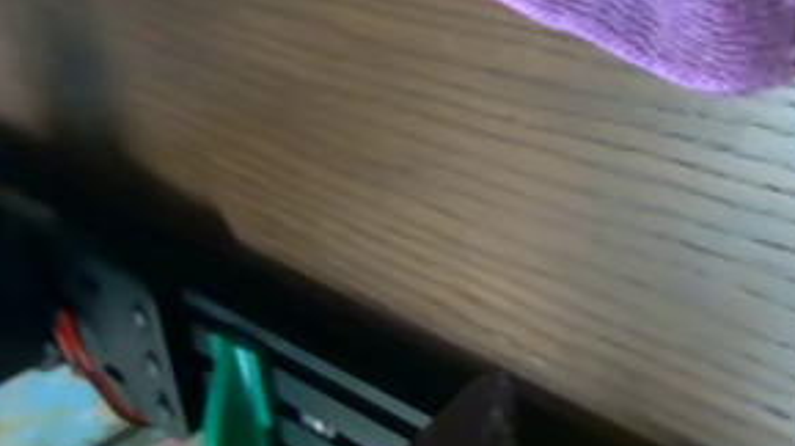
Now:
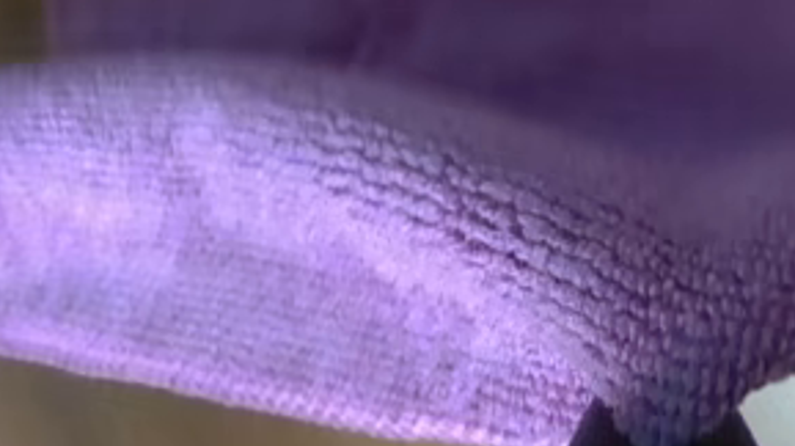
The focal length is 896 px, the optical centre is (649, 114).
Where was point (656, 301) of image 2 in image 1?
moved
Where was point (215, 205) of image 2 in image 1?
out of view
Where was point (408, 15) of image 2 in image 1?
out of view
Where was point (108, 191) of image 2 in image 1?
out of view
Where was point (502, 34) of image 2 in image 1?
out of view
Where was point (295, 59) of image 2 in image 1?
out of view
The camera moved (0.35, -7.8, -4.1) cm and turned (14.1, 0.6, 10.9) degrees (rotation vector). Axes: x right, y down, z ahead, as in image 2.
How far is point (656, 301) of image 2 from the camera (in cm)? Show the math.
Same point in image 1: it moved, so can't triangulate
Depth by eye ≈ 9.8 cm
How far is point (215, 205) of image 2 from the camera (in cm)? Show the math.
Same point in image 1: out of view, so can't triangulate
Depth by eye ≈ 17.2 cm
